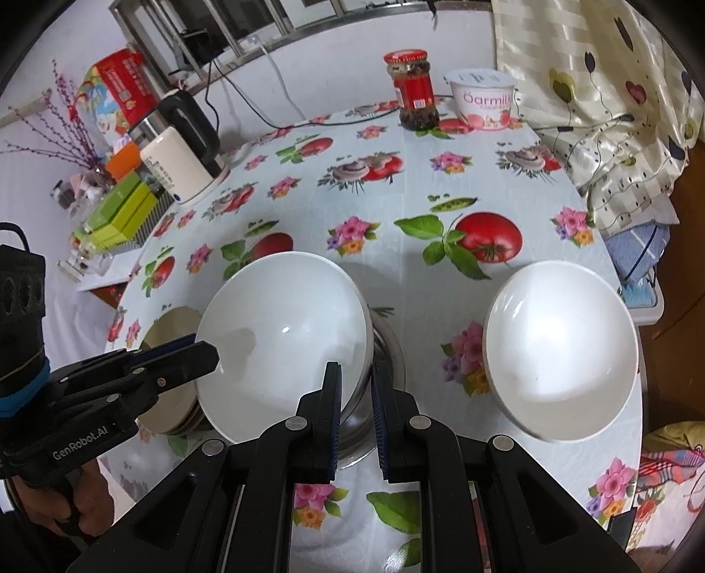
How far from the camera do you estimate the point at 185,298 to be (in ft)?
1.093

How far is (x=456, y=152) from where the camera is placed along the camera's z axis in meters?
0.314

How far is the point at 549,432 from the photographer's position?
10.0cm

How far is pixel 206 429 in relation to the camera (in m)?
0.225

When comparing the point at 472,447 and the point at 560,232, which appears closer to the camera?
the point at 472,447

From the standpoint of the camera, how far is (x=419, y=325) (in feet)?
0.702

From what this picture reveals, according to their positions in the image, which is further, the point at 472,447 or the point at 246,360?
the point at 246,360

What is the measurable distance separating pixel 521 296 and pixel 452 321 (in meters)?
0.069

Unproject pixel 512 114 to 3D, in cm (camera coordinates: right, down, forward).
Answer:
(28.4, -32.8, 33.4)

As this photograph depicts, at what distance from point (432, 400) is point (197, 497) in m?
0.170

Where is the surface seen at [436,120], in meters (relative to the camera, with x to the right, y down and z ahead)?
(0.136, -0.287, 0.352)

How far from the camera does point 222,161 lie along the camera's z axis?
502mm

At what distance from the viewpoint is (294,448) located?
7.1 centimetres

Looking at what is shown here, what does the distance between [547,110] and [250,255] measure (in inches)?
24.04

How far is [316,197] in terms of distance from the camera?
0.344 m

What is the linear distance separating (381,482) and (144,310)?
439 millimetres

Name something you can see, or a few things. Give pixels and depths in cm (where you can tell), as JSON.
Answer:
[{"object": "beige plate", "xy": [170, 326], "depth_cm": 27.6}, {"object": "steel bowl", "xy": [390, 353]}, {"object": "yogurt tub", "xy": [483, 99], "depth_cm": 27.8}, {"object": "large white bowl", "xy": [287, 335], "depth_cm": 17.7}, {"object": "kettle", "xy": [181, 163], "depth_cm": 41.3}, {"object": "red-lidded jar", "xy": [412, 88], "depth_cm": 30.1}]

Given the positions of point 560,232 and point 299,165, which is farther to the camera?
point 299,165
